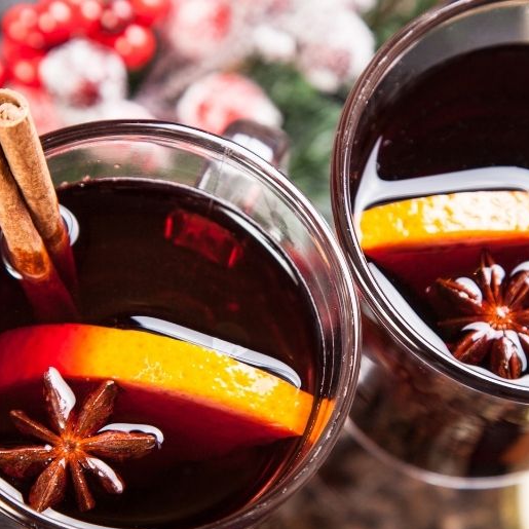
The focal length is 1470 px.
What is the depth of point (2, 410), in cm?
25.6
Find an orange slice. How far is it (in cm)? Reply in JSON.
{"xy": [149, 384], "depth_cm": 25.4}
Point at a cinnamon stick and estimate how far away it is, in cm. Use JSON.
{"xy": [15, 203], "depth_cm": 23.7}
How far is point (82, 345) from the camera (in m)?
0.256
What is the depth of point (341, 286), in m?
0.250
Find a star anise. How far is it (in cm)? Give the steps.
Pixel: (71, 445)
Edges: (5, 473), (150, 426)
Size in the image = √((150 - 5)² + (473 - 426)²) = 152 px
Actual size ≈ 2.6 cm
Depth = focal length × actual size / size in the image = 1470 × 2.6 / 152 = 25.1 cm
